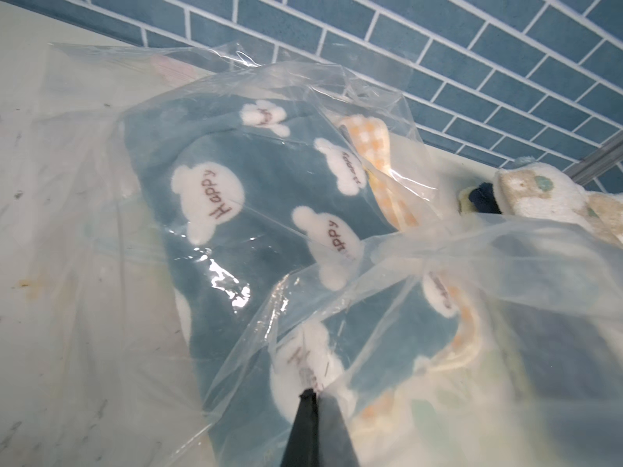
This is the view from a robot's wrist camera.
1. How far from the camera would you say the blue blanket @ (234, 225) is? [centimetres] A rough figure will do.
Depth: 19 centimetres.
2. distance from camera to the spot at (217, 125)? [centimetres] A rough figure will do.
Approximately 22 centimetres.
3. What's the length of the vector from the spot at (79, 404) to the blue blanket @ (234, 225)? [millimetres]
Around 150 millimetres, point to point.
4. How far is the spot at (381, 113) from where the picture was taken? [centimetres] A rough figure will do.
Maybe 45 centimetres.
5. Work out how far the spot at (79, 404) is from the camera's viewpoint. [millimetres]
The spot at (79, 404) sits about 175 millimetres away.
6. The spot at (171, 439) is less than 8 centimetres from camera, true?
no
